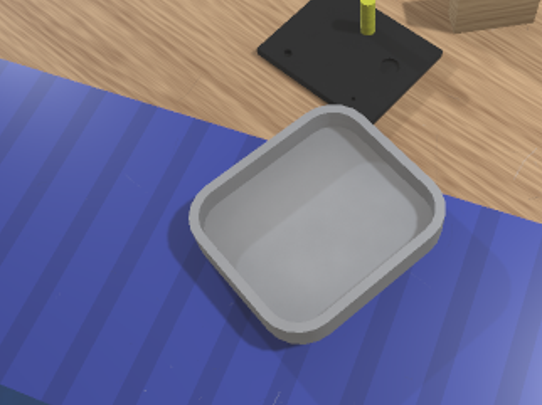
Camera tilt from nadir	28°
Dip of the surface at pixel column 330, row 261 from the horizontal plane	0°
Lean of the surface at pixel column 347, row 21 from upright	90°
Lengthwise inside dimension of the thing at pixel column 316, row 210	146 mm
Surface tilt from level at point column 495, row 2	90°
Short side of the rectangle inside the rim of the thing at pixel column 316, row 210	127 mm
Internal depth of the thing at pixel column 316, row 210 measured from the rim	20 mm
